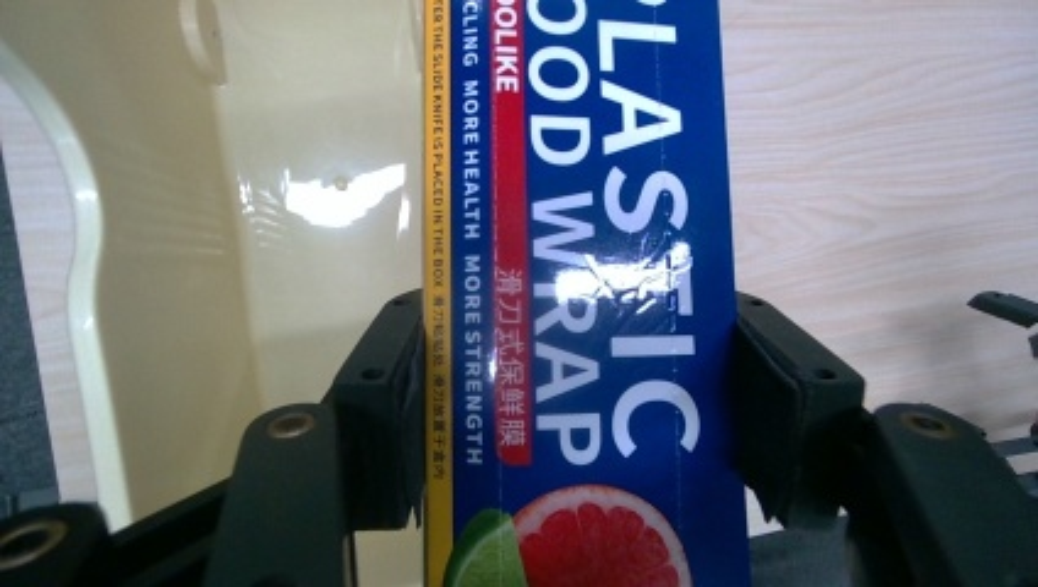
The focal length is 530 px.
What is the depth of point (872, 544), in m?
0.066
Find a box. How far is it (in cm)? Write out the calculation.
Position in the image: (586, 495)
Edge pixels: (427, 294), (733, 292)
Apparent size = √((733 - 427)² + (294 - 292)²) = 306 px
Real size ≈ 5.2 cm
Distance from the camera = focal length · real size / apparent size = 530 · 5.2 / 306 = 9.0 cm
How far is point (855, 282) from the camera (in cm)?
44.0
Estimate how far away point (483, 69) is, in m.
0.090
